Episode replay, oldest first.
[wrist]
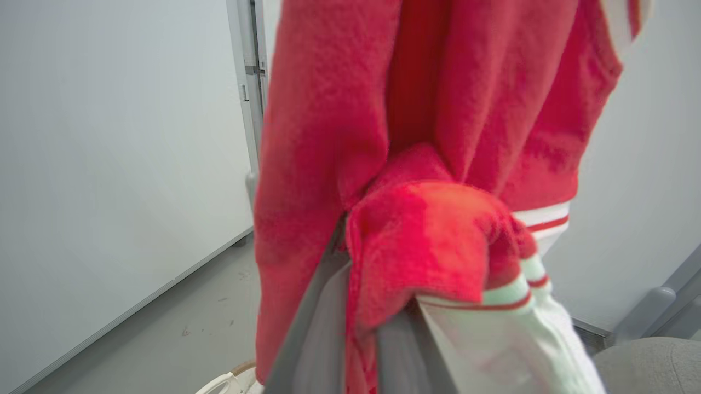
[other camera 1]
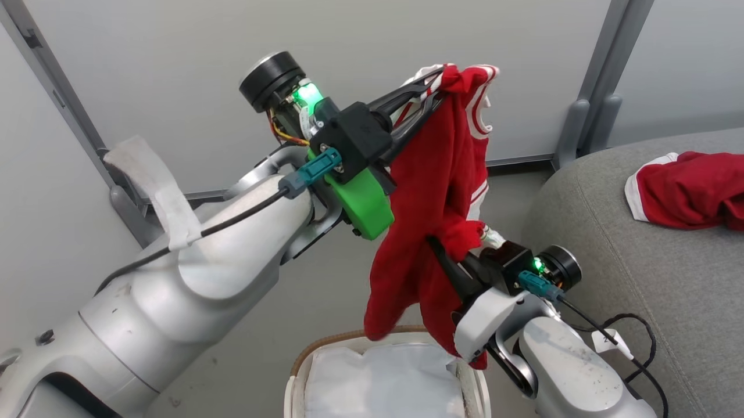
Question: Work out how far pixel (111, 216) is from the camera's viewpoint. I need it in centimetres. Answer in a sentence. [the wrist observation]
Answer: The distance between the lens and pixel (111, 216) is 45.8 cm.

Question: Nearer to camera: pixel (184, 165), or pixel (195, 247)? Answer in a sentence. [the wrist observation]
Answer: Of pixel (184, 165) and pixel (195, 247), nearest the camera position is pixel (184, 165).

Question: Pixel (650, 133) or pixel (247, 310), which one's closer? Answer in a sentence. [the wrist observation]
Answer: When pixel (247, 310) and pixel (650, 133) are compared by distance to the camera, the closer is pixel (650, 133).

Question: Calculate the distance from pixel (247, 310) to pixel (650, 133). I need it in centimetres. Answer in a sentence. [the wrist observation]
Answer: Between pixel (247, 310) and pixel (650, 133), the distance is 86.4 cm.

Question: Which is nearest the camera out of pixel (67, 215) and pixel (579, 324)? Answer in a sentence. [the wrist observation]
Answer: Comparing how far pixel (67, 215) and pixel (579, 324) are from the camera, the nearer is pixel (67, 215).

